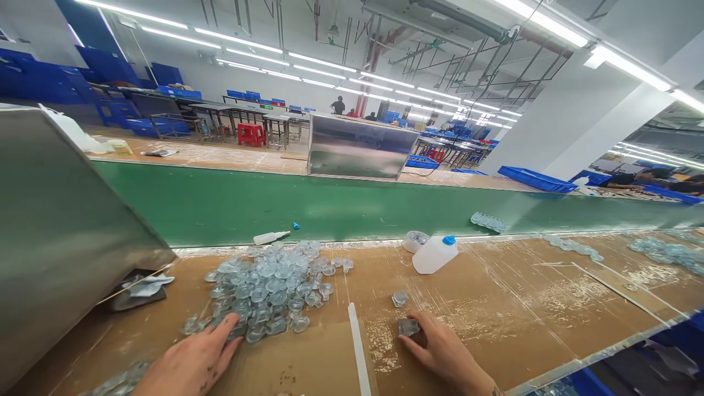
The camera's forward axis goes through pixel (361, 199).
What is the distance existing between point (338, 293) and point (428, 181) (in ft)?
3.949

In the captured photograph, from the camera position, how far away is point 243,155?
110.2cm

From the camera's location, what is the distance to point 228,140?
3.496 metres

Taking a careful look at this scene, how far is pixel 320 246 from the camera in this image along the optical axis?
51.8 cm

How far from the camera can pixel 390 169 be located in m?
1.092

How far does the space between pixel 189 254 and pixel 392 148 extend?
1007 mm

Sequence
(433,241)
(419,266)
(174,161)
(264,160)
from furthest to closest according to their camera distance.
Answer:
(264,160), (174,161), (419,266), (433,241)

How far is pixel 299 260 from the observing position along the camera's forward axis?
42.1cm

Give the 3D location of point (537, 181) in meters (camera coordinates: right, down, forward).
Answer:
(1.996, -0.267, 1.956)

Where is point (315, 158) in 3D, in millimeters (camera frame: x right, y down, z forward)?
(-259, -297, 959)

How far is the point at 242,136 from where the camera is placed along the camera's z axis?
3366mm

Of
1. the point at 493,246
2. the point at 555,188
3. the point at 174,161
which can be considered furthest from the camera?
the point at 555,188

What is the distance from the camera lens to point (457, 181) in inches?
58.95

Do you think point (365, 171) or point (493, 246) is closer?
point (493, 246)

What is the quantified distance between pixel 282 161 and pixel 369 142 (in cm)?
59.7

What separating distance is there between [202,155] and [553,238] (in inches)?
78.06

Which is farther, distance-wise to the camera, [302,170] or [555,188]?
[555,188]

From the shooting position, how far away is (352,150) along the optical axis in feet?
3.151

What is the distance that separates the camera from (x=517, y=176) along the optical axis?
6.788ft

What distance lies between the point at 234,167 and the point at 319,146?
0.465 m

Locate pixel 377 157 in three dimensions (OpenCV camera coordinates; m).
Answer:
(0.093, -0.329, 1.028)

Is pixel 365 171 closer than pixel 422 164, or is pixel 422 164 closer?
pixel 365 171

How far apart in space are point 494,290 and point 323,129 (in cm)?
105.5
